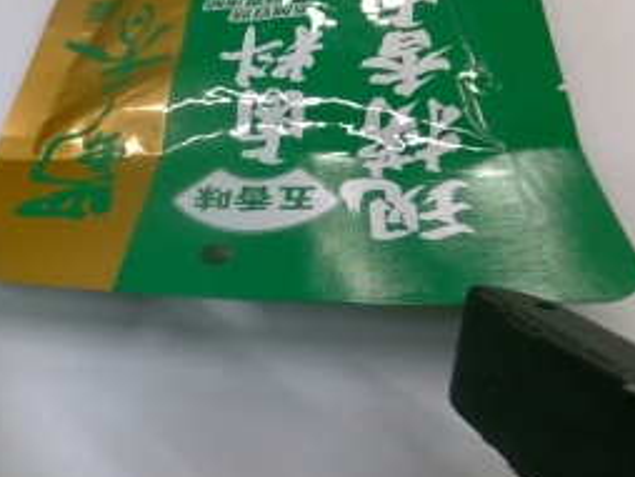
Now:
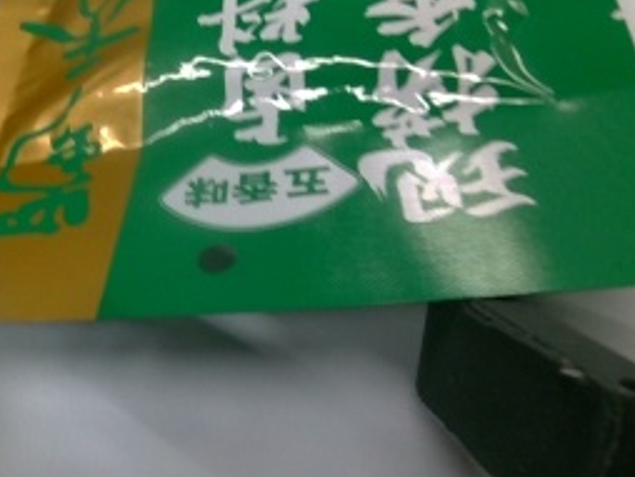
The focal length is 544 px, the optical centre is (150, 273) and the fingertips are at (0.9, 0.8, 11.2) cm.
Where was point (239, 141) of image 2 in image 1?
[245, 159]
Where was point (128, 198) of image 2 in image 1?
[146, 196]
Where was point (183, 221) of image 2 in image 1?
[191, 219]
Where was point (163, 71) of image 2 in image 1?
[187, 95]
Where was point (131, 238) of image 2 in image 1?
[146, 229]
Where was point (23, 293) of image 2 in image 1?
[50, 264]
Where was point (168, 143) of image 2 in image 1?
[184, 154]
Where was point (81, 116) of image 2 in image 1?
[111, 125]
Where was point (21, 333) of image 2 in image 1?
[43, 297]
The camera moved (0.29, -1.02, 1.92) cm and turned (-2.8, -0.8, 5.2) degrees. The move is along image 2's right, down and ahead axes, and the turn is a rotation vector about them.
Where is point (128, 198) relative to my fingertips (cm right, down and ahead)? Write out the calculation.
Same point in image 1: (146, 196)
Lens distortion: small
Without the rotation = (146, 196) rotated by (2.8, 0.8, -5.2) degrees = (145, 169)
Parallax in y = 169 - 198 = -29 px
Pixels from centre = 169 - 273 = -104 px
Depth = (focal length * move down - pixels from centre * move ahead) / parallax = (544 * (-1.02) - (-104) * 1.92) / (-29) = (-554.88 - (-199.68)) / (-29) = -355.2 / (-29) = 12.2 cm
Right of the camera = (x - centre x) * depth / focal length = (128 - 150) * 12.2 / 544 = -0.5 cm
Down from the camera = (y - centre y) * depth / focal length = (198 - 273) * 12.2 / 544 = -1.7 cm
Offset = (right, down, depth) - fingertips = (-0.5, -1.7, 12.2) - (0.9, 0.8, 11.2) = (-1.4, -2.5, 1.0) cm
Would closing now pinch that exact spot? no
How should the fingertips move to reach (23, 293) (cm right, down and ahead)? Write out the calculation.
Same point in image 1: (50, 264)
Lens distortion: small
Without the rotation = (50, 264) rotated by (2.8, 0.8, -5.2) degrees = (56, 246)
Parallax in y = 246 - 293 = -47 px
Pixels from centre = 246 - 273 = -27 px
Depth = (focal length * move down - pixels from centre * move ahead) / parallax = (544 * (-1.02) - (-27) * 1.92) / (-47) = (-554.88 - (-51.84)) / (-47) = -503.04 / (-47) = 10.7 cm
Right of the camera = (x - centre x) * depth / focal length = (23 - 150) * 10.7 / 544 = -2.5 cm
Down from the camera = (y - centre y) * depth / focal length = (293 - 273) * 10.7 / 544 = 0.4 cm
Offset = (right, down, depth) - fingertips = (-2.5, 0.4, 10.7) - (0.9, 0.8, 11.2) = (-3.4, -0.4, -0.5) cm
Would closing now pinch that exact spot? maybe
